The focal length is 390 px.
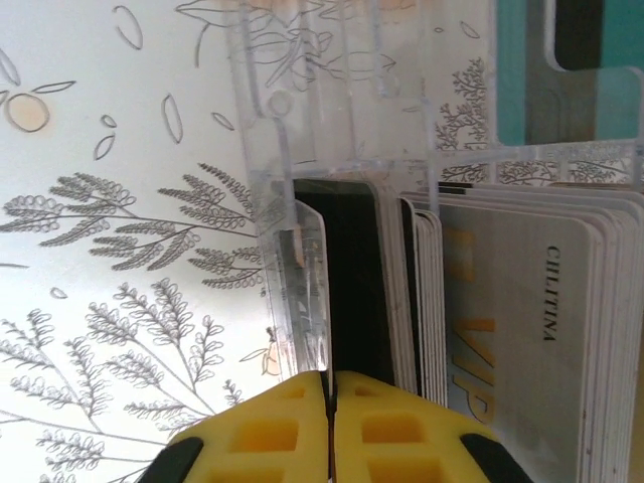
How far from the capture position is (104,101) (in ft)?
0.340

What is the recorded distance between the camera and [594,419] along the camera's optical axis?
6.8 cm

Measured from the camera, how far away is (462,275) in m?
0.090

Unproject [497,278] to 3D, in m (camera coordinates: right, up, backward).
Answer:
(0.036, -0.008, -0.081)

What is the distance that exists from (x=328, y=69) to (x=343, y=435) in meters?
0.100

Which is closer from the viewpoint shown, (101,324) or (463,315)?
(463,315)

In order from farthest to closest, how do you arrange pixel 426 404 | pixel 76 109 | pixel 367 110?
pixel 367 110 → pixel 76 109 → pixel 426 404

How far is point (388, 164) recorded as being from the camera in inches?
5.13

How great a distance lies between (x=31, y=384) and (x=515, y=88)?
18.1 centimetres

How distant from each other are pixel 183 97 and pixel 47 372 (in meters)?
0.089

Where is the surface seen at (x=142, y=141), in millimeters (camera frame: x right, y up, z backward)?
(-51, 28, -108)

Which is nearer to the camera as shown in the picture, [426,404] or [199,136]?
[426,404]

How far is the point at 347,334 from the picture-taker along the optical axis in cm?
9.1

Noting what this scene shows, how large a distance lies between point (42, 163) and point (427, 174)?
0.375 ft

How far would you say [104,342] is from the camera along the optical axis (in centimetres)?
11.6

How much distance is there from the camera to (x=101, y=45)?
0.331ft

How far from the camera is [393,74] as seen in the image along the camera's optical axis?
0.409 feet
